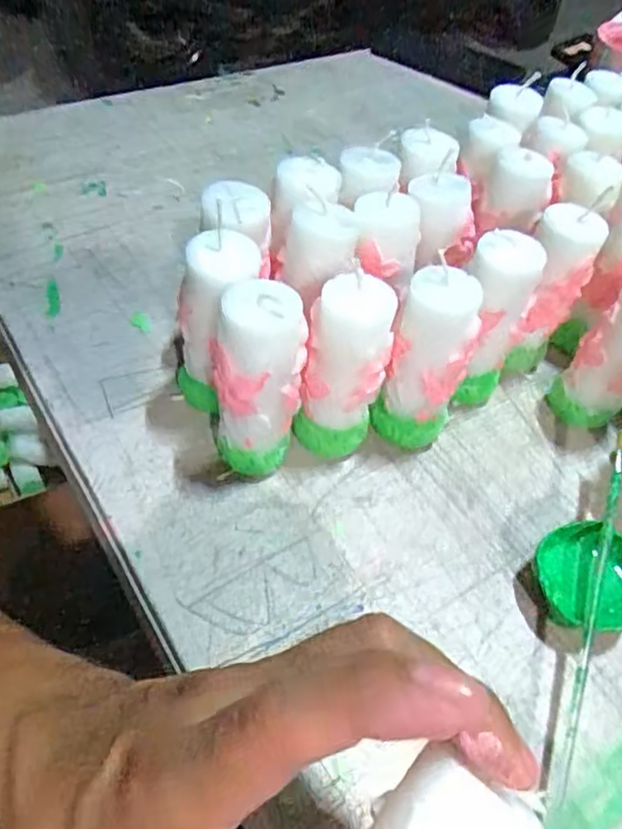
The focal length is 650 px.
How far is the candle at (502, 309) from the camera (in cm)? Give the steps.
Edge pixels: (523, 233), (452, 403)
True size: about 10.6 cm
Apparent size = sqrt((523 - 452)^2 + (403 - 233)^2) = 184 px
Depth = focal length * true size / apparent size = 650 * 10.6 / 184 = 37.4 cm
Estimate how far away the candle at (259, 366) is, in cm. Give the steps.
Edge pixels: (268, 279), (243, 476)
True size: about 10.1 cm
Apparent size = sqrt((268 - 243)^2 + (476 - 279)^2) = 199 px
Depth = focal length * true size / apparent size = 650 * 10.1 / 199 = 33.0 cm
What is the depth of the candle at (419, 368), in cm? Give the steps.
Edge pixels: (455, 268), (402, 449)
True size: about 10.2 cm
Apparent size = sqrt((455 - 402)^2 + (449 - 268)^2) = 189 px
Depth = focal length * true size / apparent size = 650 * 10.2 / 189 = 35.1 cm
